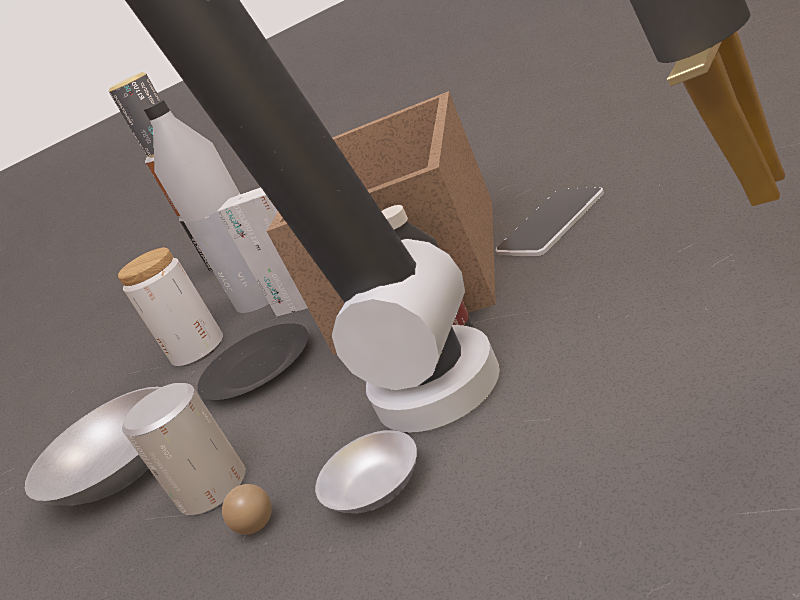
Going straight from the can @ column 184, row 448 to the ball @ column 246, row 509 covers 0.091 m.
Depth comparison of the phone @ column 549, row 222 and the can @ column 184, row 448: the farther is the phone.
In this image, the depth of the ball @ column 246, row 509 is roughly 0.663 m.
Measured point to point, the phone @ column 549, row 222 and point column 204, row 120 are 2.345 m apart.
